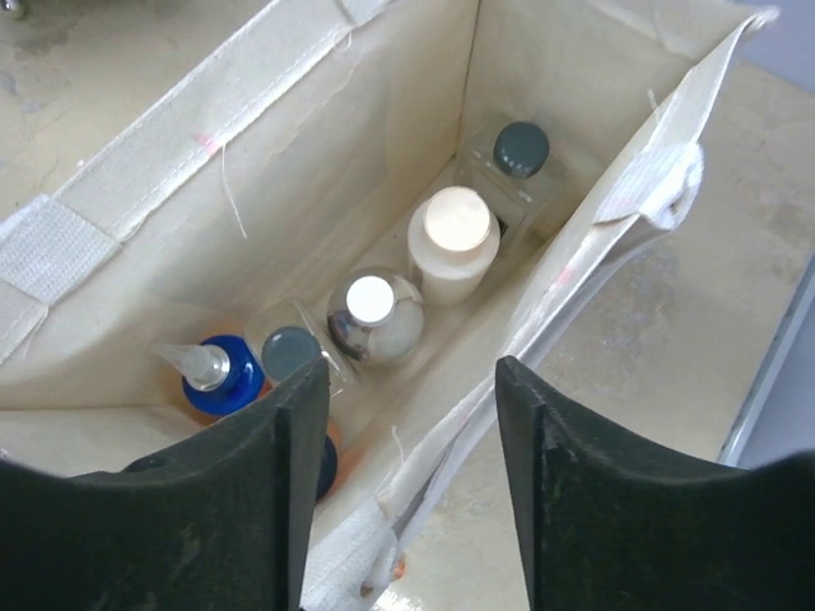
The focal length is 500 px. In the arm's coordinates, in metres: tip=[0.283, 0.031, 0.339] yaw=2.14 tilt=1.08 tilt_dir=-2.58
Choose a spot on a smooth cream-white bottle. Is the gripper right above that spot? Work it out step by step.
Smooth cream-white bottle: at (453, 232)
Where the gripper would land: (415, 395)
Gap right in the picture ≈ 0.028 m
Gap up in the picture ≈ 0.107 m
Picture right, in the arm's axes = (cos(yaw), sin(yaw)) = (cos(2.14), sin(2.14)) = (-0.539, 0.842)
Picture up, in the arm's axes = (-sin(yaw), cos(yaw)) = (-0.842, -0.539)
Move = gap right * picture right + gap up * picture up = 0.028 * (-0.539, 0.842) + 0.107 * (-0.842, -0.539) = (-0.105, -0.034) m
Goal = tip + move = (0.283, 0.031) + (-0.105, -0.034) = (0.178, -0.003) m
Distance to move = sqrt((-0.105)^2 + (-0.034)^2) = 0.110 m
Lined up (within 0.02 m)? 0.110 >= 0.02, so no
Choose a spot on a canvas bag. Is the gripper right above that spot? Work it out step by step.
Canvas bag: at (275, 175)
Where the gripper would land: (415, 395)
Gap right in the picture ≈ -0.073 m
Gap up in the picture ≈ 0.110 m
Picture right, in the arm's axes = (cos(yaw), sin(yaw)) = (cos(2.14), sin(2.14)) = (-0.539, 0.842)
Picture up, in the arm's axes = (-sin(yaw), cos(yaw)) = (-0.842, -0.539)
Move = gap right * picture right + gap up * picture up = -0.073 * (-0.539, 0.842) + 0.110 * (-0.842, -0.539) = (-0.053, -0.121) m
Goal = tip + move = (0.283, 0.031) + (-0.053, -0.121) = (0.230, -0.090) m
Distance to move = sqrt((-0.053)^2 + (-0.121)^2) = 0.132 m
Lined up (within 0.02 m)? 0.132 >= 0.02, so no
